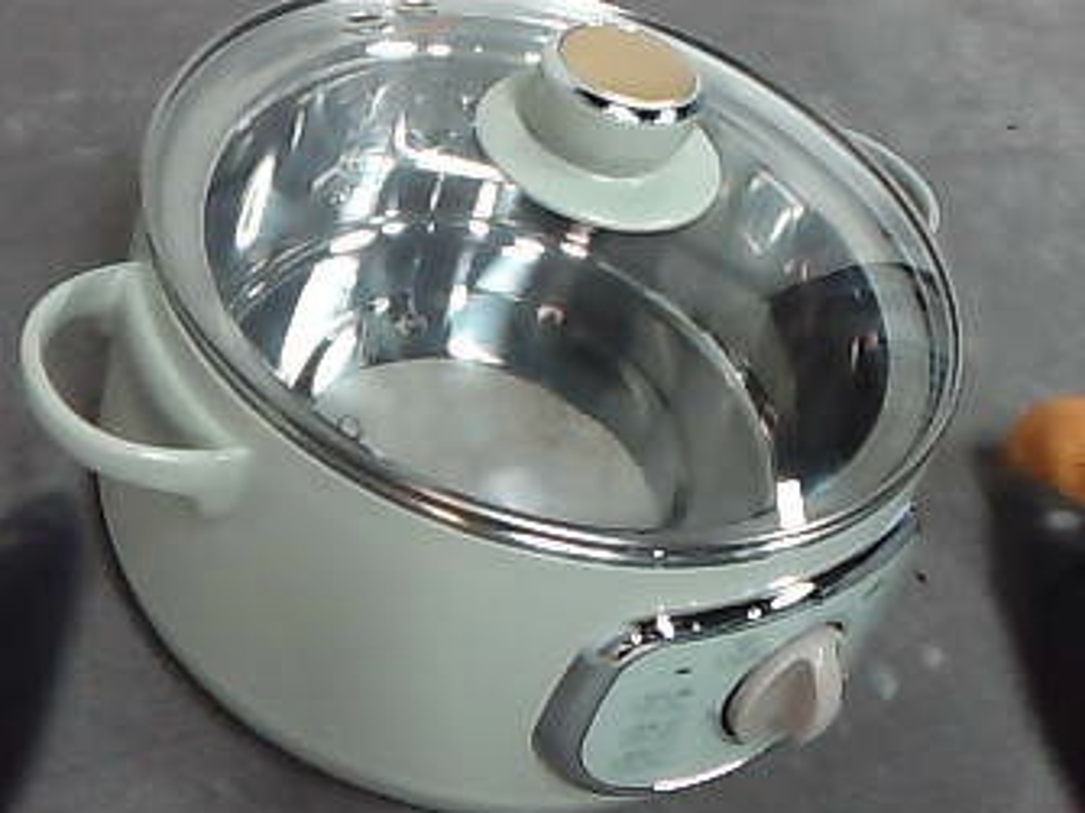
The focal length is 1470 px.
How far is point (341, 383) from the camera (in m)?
0.523
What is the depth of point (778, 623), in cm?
35.7
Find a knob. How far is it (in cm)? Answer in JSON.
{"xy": [785, 701], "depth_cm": 37.5}
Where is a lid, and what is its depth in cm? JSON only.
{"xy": [539, 267], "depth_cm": 52.8}
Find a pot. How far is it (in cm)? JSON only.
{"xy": [532, 380], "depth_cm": 55.2}
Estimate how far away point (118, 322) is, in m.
0.386
